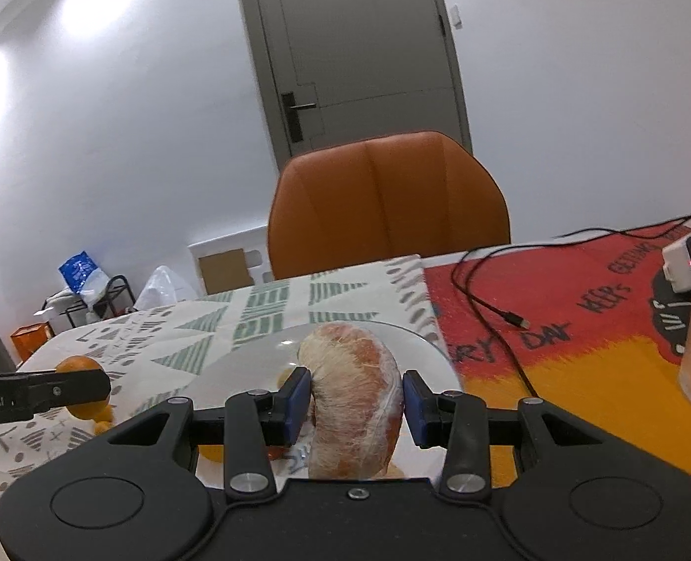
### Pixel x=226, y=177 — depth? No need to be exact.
About 5 feet.

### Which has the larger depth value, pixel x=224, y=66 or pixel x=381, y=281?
Pixel x=224, y=66.

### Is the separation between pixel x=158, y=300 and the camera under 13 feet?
Yes.

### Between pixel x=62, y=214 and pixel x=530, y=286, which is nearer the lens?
Pixel x=530, y=286.

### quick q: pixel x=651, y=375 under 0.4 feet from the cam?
No.

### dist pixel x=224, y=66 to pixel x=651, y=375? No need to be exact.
About 6 feet.

